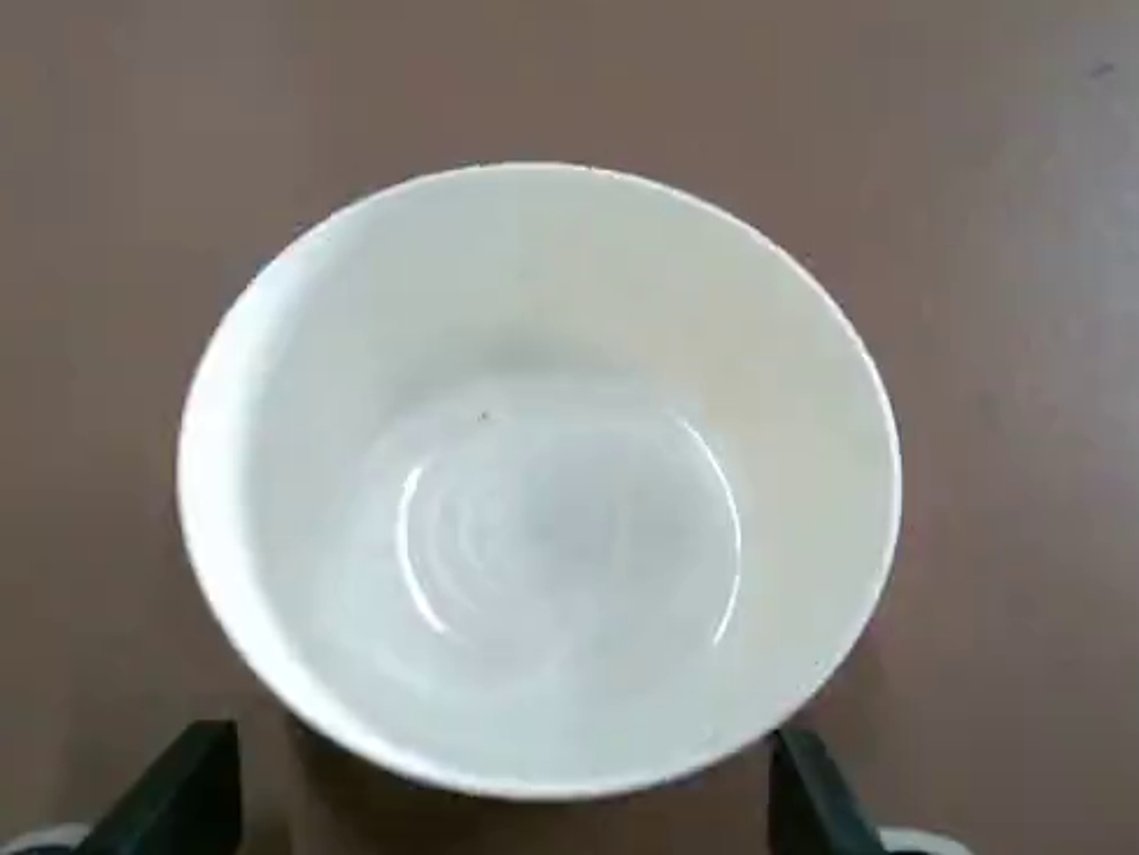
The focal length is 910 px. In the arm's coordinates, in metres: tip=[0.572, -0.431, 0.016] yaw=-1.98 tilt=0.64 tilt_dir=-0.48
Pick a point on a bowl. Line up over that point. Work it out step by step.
Bowl: pixel (536, 478)
Where the gripper would land: (510, 739)
Gap right in the picture ~ 0.004 m
Gap up in the picture ~ 0.057 m
Picture right, in the arm's axes = (cos(yaw), sin(yaw)) = (cos(-1.98), sin(-1.98)) = (-0.398, -0.917)
Picture up, in the arm's axes = (-sin(yaw), cos(yaw)) = (0.917, -0.398)
Move = gap right * picture right + gap up * picture up = 0.004 * (-0.398, -0.917) + 0.057 * (0.917, -0.398) = (0.051, -0.026) m
Goal = tip + move = (0.572, -0.431) + (0.051, -0.026) = (0.623, -0.457) m
Distance to move = sqrt(0.051**2 + (-0.026)**2) = 0.057 m
Already lined up (within 0.02 m)? 0.057 >= 0.02, so no
